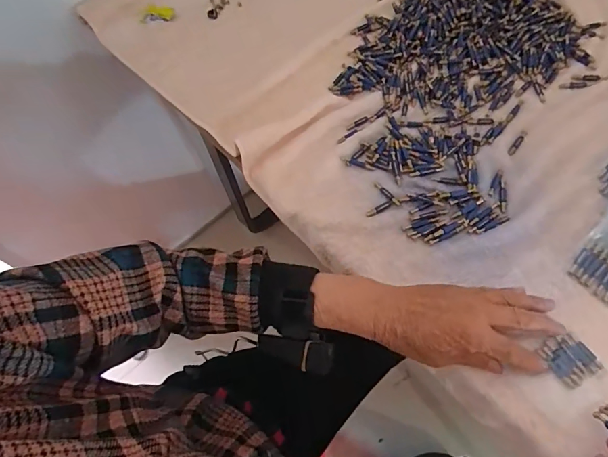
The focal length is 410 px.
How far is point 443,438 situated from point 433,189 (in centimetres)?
82.5

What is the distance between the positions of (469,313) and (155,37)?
58.7 centimetres

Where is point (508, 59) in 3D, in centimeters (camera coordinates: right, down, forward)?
(26.3, -21.7, 52.6)

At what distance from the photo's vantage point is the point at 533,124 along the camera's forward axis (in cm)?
48.1

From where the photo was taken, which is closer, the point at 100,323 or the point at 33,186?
the point at 100,323

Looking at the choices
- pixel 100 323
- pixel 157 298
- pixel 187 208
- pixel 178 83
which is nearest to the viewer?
pixel 100 323

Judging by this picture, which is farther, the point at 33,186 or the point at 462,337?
the point at 33,186

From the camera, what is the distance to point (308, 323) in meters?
0.401

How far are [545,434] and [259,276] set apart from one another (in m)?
0.269

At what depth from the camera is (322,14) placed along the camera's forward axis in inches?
23.70

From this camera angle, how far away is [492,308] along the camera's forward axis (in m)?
0.353

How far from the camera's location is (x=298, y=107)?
0.510 metres

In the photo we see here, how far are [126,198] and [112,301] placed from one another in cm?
78.9

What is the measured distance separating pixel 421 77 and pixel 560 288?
30.2 centimetres

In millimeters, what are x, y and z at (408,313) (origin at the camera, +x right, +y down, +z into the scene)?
(90, 73, 355)

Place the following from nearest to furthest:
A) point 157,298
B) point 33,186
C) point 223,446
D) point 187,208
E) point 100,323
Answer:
1. point 100,323
2. point 157,298
3. point 223,446
4. point 33,186
5. point 187,208

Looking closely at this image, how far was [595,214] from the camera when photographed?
42.0 centimetres

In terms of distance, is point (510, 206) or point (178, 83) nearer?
point (510, 206)

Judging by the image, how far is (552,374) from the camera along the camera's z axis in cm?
35.4

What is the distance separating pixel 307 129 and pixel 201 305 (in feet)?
0.810

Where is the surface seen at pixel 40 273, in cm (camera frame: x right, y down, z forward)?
(-19.6, 3.4, 31.2)

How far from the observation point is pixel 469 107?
0.501 metres

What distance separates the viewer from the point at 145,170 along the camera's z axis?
3.268 feet
